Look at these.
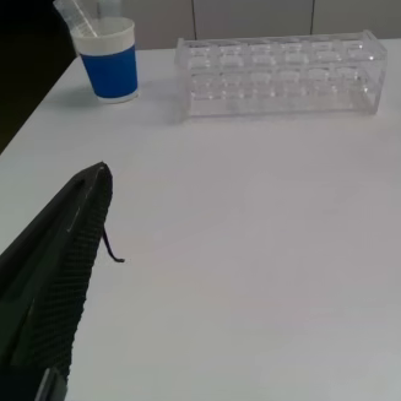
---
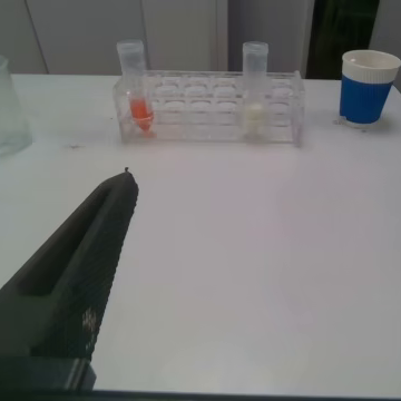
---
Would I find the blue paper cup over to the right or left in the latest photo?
Right.

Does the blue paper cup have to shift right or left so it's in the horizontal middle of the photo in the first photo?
Right.

